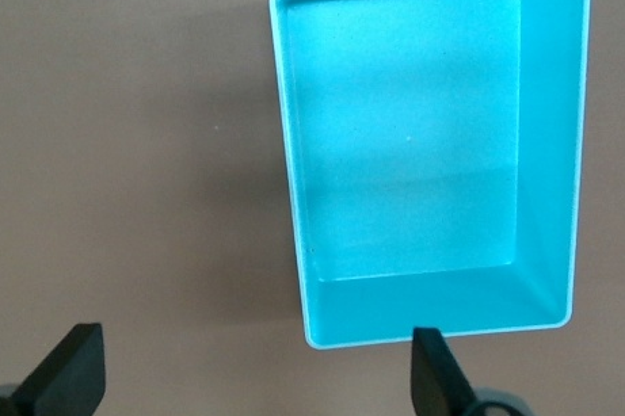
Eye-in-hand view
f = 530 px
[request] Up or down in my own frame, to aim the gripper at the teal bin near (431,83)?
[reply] The gripper should go up.
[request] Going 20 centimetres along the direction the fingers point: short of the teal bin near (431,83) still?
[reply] yes
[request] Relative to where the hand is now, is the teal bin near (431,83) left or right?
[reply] The answer is right.
